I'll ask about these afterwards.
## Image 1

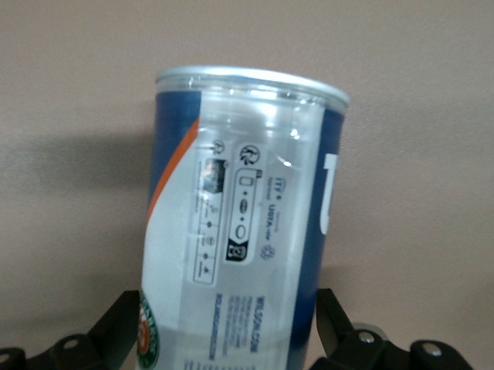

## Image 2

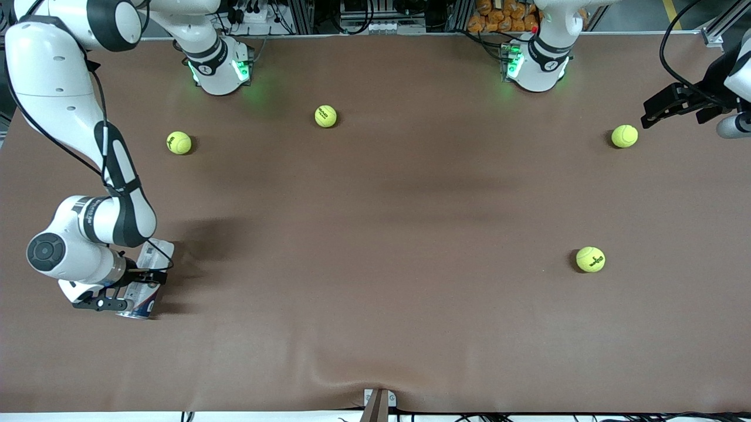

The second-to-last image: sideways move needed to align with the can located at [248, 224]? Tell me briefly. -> Approximately 10 mm right.
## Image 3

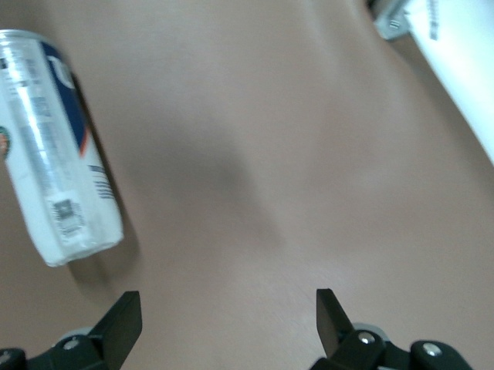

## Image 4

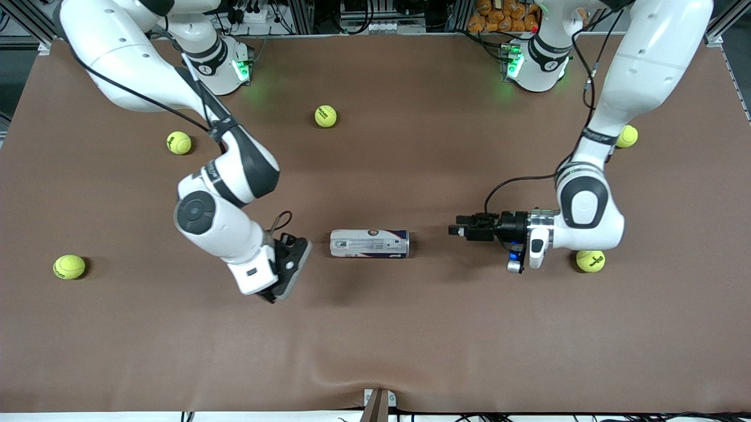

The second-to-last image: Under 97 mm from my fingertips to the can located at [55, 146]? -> No
